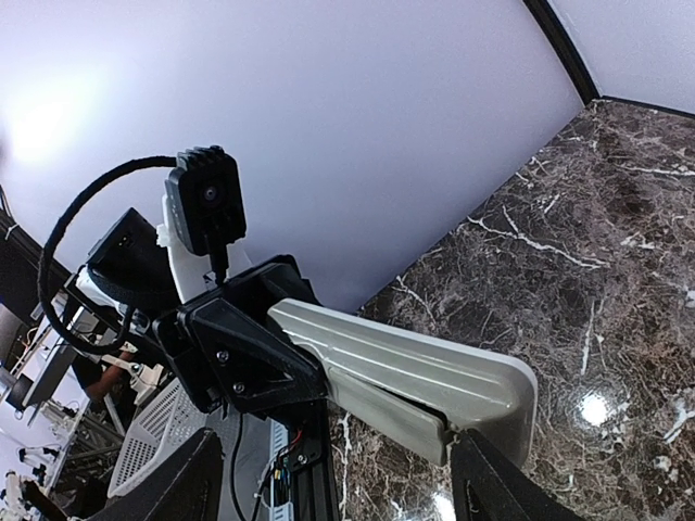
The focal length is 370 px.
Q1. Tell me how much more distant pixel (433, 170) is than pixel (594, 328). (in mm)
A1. 303 millimeters

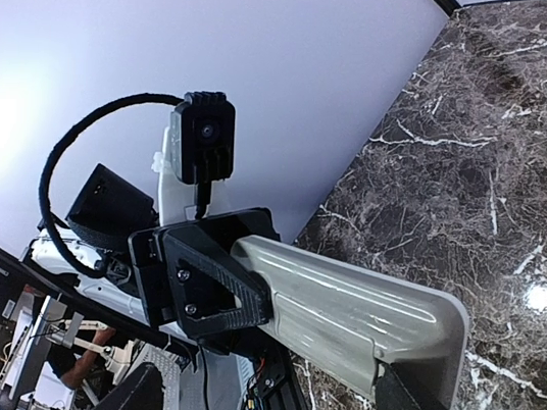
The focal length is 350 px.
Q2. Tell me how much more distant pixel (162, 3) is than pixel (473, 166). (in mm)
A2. 143 millimeters

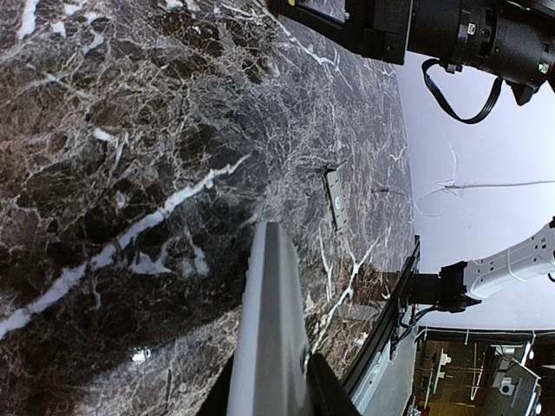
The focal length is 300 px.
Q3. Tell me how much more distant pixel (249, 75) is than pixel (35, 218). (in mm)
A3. 94 millimeters

